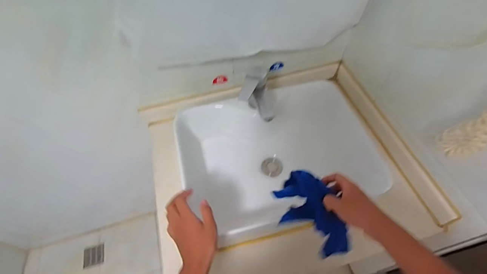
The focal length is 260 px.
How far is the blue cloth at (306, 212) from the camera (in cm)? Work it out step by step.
Edges: (272, 191), (349, 250)
Real size ≈ 18.7 cm
Apparent size = √((349 - 272)² + (250 - 191)²) = 97 px
Distance from the camera = focal length · real size / apparent size = 260 · 18.7 / 97 = 50.1 cm
